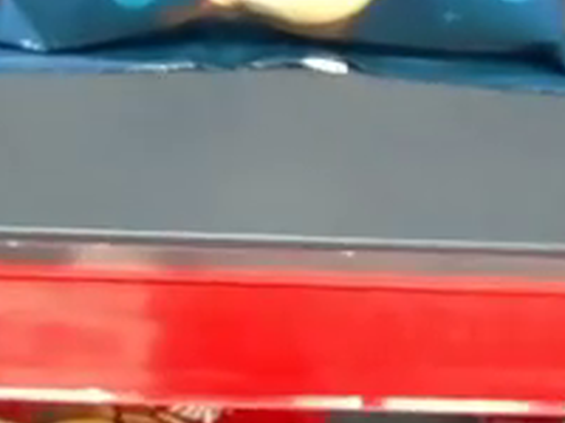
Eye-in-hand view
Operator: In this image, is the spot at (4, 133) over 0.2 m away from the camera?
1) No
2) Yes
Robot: 2)
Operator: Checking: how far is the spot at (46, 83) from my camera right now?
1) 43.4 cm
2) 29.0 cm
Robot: 2)
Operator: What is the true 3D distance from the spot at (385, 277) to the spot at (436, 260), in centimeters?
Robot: 1.4 cm
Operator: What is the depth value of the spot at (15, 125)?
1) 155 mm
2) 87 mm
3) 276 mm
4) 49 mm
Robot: 3)
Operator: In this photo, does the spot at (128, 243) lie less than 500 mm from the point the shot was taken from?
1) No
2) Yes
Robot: 2)
